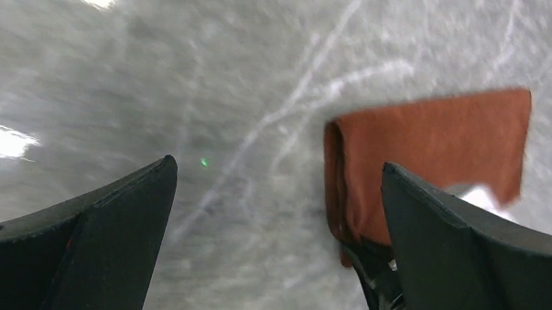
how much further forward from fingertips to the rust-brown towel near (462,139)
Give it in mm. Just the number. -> 151
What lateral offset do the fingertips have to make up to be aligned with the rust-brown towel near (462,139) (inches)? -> right by 7.3
